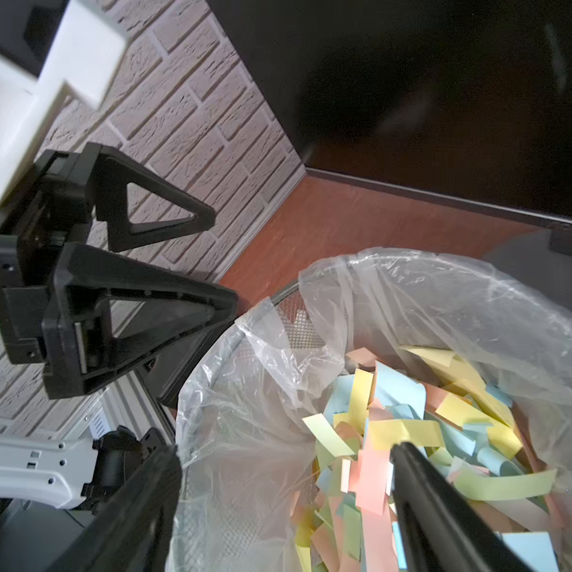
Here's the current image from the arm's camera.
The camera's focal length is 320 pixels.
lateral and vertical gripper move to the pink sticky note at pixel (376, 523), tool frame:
right 57 millimeters, down 137 millimeters
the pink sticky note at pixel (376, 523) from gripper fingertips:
160 millimeters
